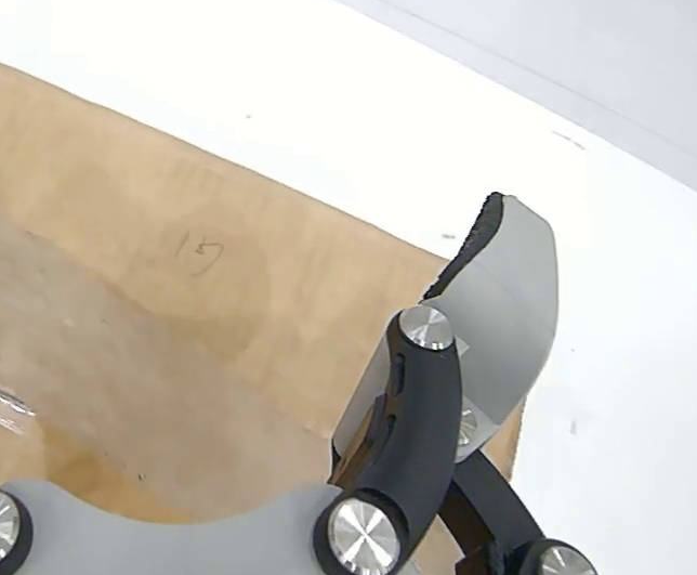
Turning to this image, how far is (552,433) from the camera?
1.449ft

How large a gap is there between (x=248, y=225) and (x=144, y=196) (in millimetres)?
44

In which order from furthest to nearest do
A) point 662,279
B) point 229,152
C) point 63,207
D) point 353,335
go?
point 662,279 → point 229,152 → point 353,335 → point 63,207

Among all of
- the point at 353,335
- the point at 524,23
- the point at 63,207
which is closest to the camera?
the point at 63,207

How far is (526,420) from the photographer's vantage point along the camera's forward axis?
17.14 inches

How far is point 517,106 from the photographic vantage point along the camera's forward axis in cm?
47.0

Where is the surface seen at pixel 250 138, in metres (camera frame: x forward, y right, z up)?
(0.379, -0.076, 0.107)

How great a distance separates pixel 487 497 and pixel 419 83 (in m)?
0.397

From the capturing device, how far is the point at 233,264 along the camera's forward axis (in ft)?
0.669

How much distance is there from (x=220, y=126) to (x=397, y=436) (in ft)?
1.117

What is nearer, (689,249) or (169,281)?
(169,281)

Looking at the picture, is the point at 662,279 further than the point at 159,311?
Yes

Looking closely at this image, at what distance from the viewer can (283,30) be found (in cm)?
39.8

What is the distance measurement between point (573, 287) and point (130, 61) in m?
0.388

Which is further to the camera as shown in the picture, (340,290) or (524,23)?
(524,23)

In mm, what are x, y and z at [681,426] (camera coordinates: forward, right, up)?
(485, 244, -103)

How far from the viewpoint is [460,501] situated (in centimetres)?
9.5

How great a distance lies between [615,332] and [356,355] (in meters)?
0.322

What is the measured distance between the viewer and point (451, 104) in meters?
0.447

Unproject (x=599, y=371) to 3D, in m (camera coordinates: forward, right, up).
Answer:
(0.463, 0.179, -0.063)

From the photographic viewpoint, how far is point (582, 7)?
140.0 cm

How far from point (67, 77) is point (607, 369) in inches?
18.38

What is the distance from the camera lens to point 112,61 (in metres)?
0.343
